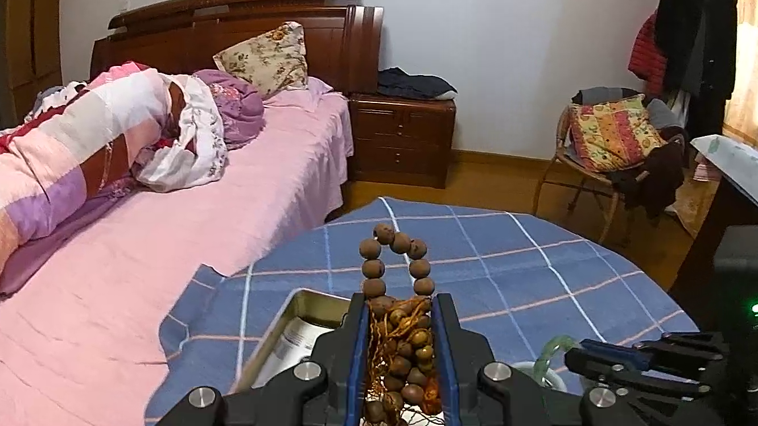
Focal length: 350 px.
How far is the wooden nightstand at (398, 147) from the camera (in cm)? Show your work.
Physical size ≈ 44.9 cm
Opposite edges: (396, 183), (402, 98)
Size in pixels = √((402 - 396)² + (183 - 98)²) = 85 px
Depth = focal length · physical size / size in pixels = 350 · 44.9 / 85 = 184.9 cm
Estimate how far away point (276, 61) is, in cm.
151.2
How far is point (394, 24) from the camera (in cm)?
181.3
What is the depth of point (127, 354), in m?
0.381
